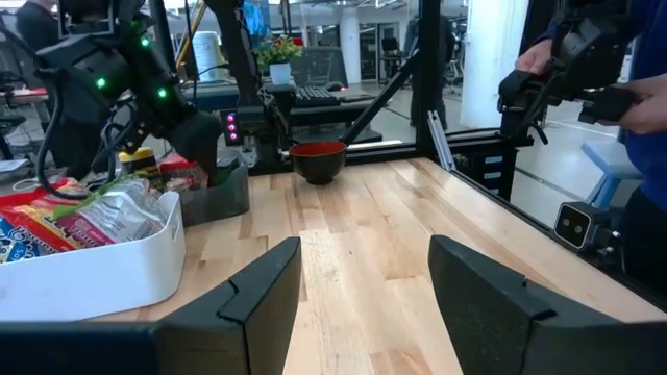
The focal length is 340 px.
Relative to the gripper's fingertips, the white bin located at [89, 282] is positioned 25.5 centimetres left, 14.3 centimetres down and 18.1 centimetres forward.
